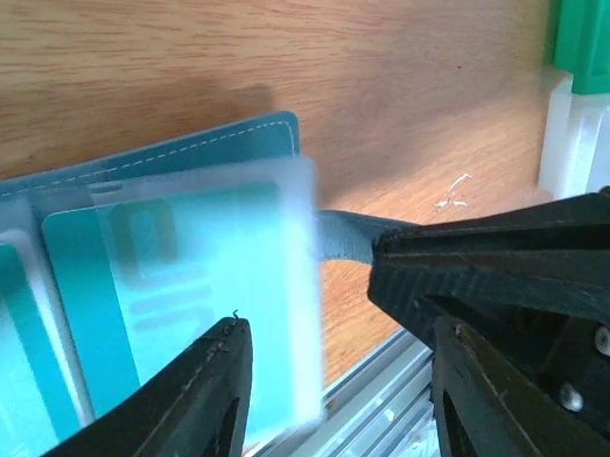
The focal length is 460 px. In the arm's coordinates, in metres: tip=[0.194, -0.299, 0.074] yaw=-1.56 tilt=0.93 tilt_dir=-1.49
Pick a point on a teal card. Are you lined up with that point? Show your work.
Teal card: pixel (152, 269)
Where the gripper would land if lowered straight down: (207, 268)
Offset right in the image ≈ -0.012 m
Offset up in the image ≈ 0.004 m
Image right, in the arm's axes = (cos(yaw), sin(yaw)) = (cos(-1.56), sin(-1.56)) = (0.011, -1.000)
Image up, in the arm's axes = (-sin(yaw), cos(yaw)) = (1.000, 0.011)
Move = offset right * image right + offset up * image up = -0.012 * (0.011, -1.000) + 0.004 * (1.000, 0.011) = (0.004, 0.012) m
Goal = tip + move = (0.194, -0.299) + (0.004, 0.012) = (0.198, -0.287) m
Length of the move = sqrt(0.004^2 + 0.012^2) = 0.013 m
Lined up (within 0.02 m)? 0.013 < 0.02, so yes
